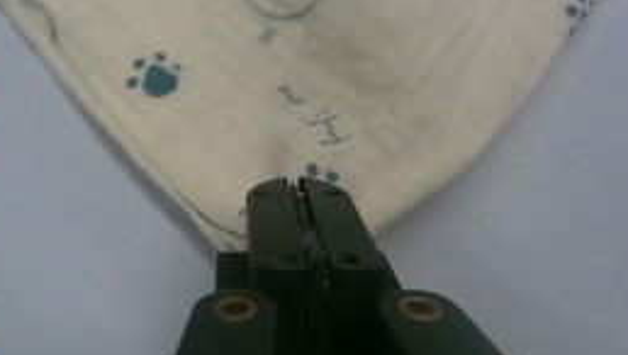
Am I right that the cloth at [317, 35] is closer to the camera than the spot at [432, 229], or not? no
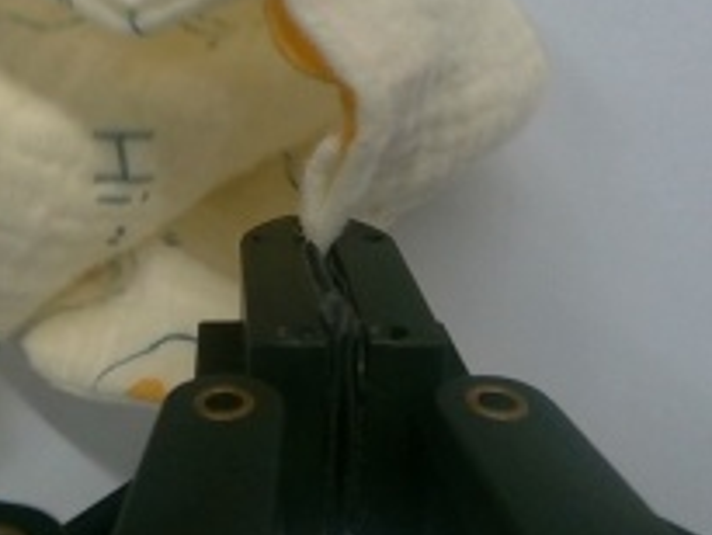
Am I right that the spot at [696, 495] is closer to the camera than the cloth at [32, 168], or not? no
